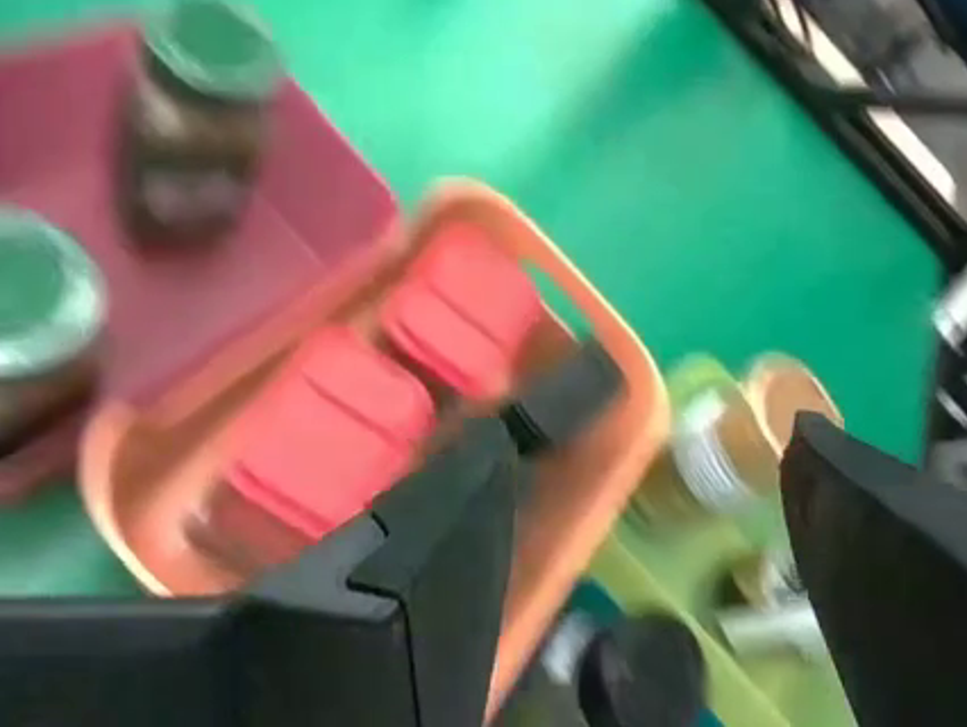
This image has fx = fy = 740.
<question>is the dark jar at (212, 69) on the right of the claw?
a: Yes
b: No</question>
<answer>b</answer>
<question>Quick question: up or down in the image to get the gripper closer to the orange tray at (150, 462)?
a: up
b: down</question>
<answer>b</answer>
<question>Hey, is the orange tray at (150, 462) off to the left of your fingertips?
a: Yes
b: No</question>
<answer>a</answer>
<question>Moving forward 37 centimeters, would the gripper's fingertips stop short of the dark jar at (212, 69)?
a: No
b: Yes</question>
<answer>a</answer>
